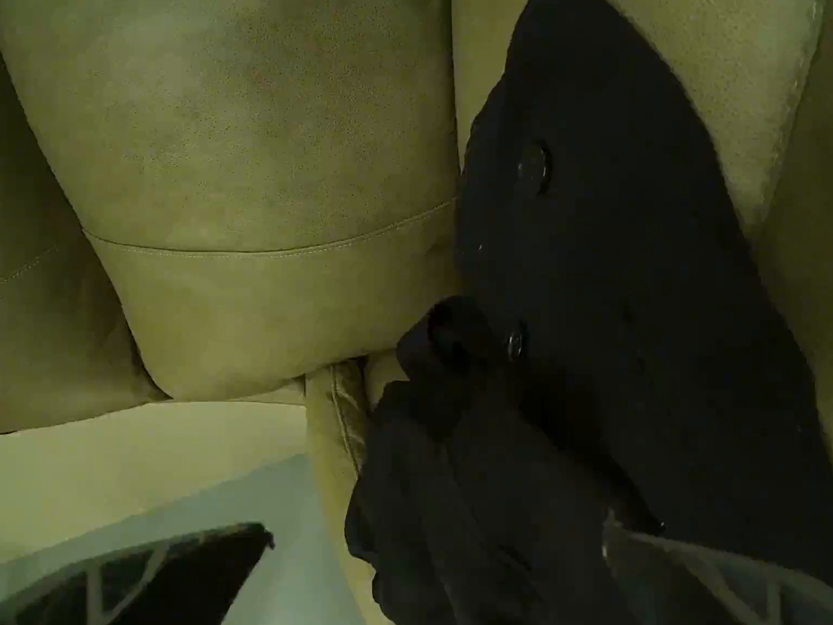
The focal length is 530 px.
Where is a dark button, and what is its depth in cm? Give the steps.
Pixel: (535, 166)
Edge pixels: (530, 197), (536, 140)
Size in the image = √((536 − 530)² + (197 − 140)²) = 57 px
True size ≈ 2.4 cm
Depth = focal length × true size / size in the image = 530 × 2.4 / 57 = 22.3 cm
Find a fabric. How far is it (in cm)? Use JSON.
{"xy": [224, 34], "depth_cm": 31.5}
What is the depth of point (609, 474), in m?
0.218
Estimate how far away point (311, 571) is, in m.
1.337
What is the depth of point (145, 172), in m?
0.389
